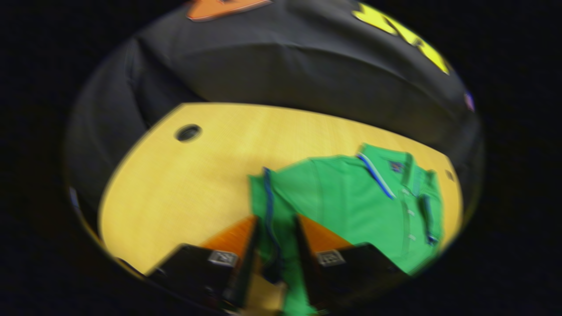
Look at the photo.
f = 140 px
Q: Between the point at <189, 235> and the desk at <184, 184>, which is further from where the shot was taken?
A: The desk at <184, 184>
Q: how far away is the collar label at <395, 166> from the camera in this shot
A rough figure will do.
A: 21 centimetres
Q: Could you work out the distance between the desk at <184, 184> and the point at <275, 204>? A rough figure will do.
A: 13 centimetres
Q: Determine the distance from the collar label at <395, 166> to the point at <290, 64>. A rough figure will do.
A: 32 centimetres
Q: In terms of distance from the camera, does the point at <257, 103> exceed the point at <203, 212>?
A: Yes
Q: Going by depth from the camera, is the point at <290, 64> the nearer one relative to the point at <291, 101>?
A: Yes
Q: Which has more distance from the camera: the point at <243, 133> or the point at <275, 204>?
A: The point at <243, 133>
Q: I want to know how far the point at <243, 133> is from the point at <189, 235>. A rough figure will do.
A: 20 centimetres
